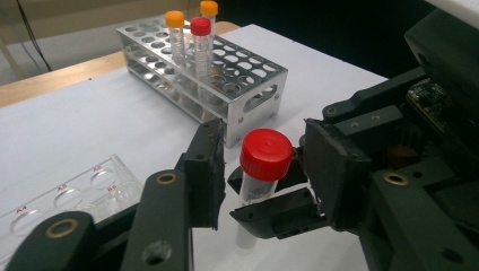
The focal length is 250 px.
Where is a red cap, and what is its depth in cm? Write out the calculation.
Position in the image: (267, 149)
Edge pixels: (242, 146), (290, 162)
Apparent size = √((290 − 242)² + (162 − 146)²) = 51 px
True size ≈ 2.0 cm
Depth = focal length × true size ÷ apparent size = 250 × 2.0 ÷ 51 = 9.8 cm
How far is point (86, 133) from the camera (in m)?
0.30
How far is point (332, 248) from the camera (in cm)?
22.0
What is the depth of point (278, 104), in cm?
34.1
